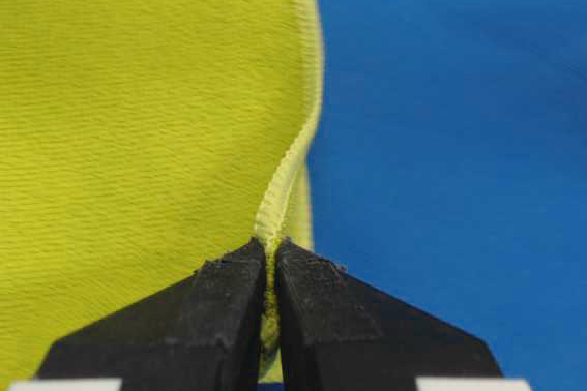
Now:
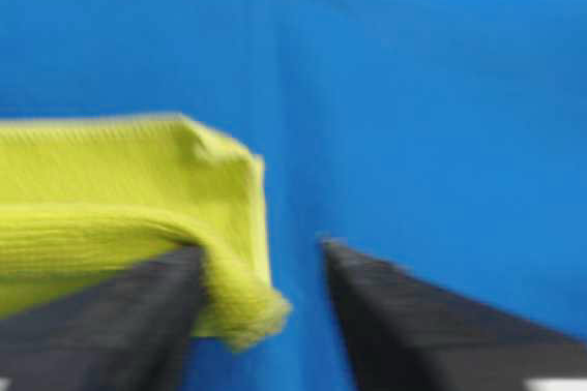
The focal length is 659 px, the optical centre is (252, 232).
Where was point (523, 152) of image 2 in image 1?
out of view
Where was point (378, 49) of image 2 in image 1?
out of view
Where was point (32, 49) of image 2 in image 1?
out of view
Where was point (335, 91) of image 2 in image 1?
out of view
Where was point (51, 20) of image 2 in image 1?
out of view
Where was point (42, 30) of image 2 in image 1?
out of view
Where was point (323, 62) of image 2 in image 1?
out of view
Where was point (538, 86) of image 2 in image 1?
out of view
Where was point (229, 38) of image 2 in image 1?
out of view
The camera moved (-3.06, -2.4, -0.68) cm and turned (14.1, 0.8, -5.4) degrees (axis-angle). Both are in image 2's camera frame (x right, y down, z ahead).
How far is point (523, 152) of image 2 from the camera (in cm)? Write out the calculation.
Same point in image 1: out of view, so can't triangulate
Estimated depth: about 27.8 cm
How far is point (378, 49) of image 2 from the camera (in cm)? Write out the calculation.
Same point in image 1: out of view, so can't triangulate
Estimated depth: about 29.5 cm
